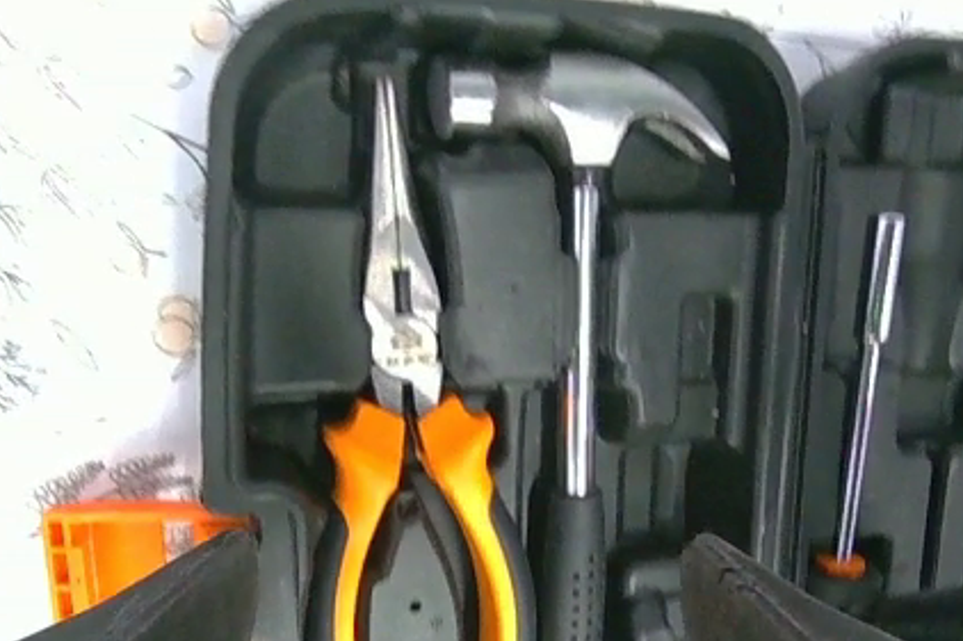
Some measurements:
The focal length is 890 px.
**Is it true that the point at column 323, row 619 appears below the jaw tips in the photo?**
yes

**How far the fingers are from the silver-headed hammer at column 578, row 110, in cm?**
11.3

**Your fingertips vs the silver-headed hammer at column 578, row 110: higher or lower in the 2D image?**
lower

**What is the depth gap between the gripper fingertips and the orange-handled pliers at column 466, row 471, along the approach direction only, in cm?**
4.9

